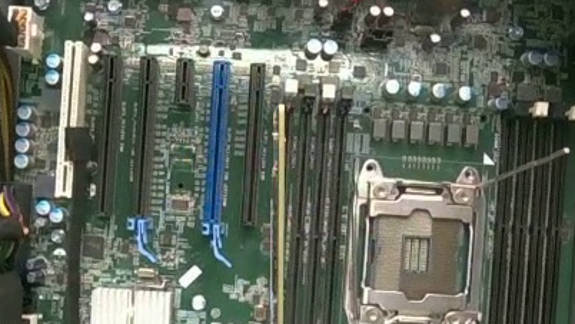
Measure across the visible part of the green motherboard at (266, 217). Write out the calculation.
True size ≈ 30.3 cm
Opposite edges: (36, 220), (574, 214)
Size in pixels = √((574 - 36)² + (220 - 214)²) = 538 px
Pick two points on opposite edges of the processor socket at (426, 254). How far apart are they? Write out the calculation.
True size ≈ 7.5 cm
Opposite edges: (348, 250), (481, 257)
Size in pixels = √((481 - 348)² + (257 - 250)²) = 133 px
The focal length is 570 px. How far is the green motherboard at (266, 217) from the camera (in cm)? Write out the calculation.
Distance = focal length · true size / size in pixels = 570 · 30.3 / 538 = 32.1 cm
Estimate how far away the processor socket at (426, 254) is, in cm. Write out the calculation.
Distance = focal length · true size / size in pixels = 570 · 7.5 / 133 = 32.1 cm
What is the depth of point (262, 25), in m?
0.319
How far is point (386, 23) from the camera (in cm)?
31.7
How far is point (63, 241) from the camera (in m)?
0.319
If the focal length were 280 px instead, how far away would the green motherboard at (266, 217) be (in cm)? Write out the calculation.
Distance = focal length · true size / size in pixels = 280 · 30.3 / 538 = 15.8 cm
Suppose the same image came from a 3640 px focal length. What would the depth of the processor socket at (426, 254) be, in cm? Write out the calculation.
Distance = focal length · true size / size in pixels = 3640 · 7.5 / 133 = 205.3 cm
